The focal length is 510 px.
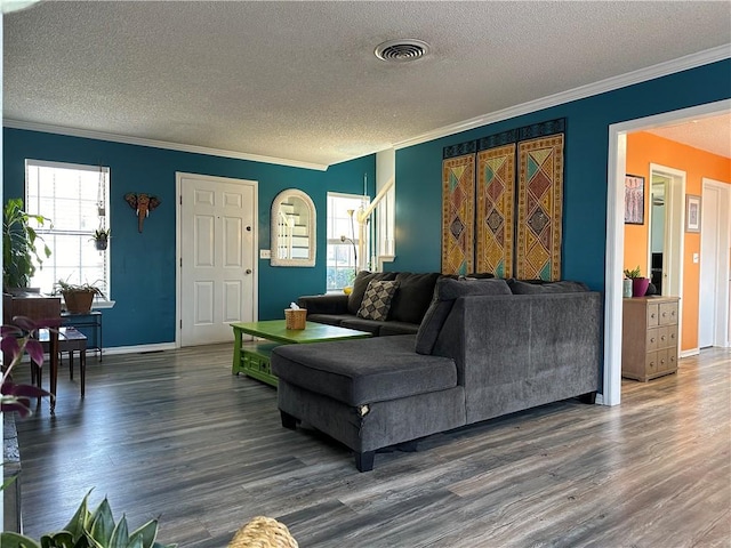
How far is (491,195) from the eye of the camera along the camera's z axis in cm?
478

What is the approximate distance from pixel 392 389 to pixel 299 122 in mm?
3244

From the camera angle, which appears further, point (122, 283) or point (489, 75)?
point (122, 283)

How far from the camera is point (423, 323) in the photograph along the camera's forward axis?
3074mm

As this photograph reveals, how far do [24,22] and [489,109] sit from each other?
11.4 feet

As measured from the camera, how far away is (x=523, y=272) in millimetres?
4496

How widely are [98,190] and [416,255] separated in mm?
3587

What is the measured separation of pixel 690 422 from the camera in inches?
132

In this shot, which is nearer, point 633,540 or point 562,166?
point 633,540

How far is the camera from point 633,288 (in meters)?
4.87

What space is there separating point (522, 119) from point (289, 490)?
3.63 metres

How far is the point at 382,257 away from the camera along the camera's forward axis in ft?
20.3

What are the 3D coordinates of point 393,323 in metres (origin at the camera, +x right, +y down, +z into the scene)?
(0.26, 0.46, 4.72)

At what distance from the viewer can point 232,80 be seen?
3832mm

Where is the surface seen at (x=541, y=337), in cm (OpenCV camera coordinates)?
(118, 42, 340)

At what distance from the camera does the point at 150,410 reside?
11.7 ft

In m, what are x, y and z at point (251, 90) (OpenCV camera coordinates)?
(-0.91, -1.46, 4.07)

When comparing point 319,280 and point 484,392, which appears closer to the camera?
point 484,392

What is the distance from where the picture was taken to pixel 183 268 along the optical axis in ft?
20.2

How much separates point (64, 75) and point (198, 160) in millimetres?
2503

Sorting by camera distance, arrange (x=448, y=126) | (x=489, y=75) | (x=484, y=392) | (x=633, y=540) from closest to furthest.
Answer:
(x=633, y=540) < (x=484, y=392) < (x=489, y=75) < (x=448, y=126)

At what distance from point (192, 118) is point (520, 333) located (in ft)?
11.9

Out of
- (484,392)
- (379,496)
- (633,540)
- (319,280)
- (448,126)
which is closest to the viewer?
(633,540)
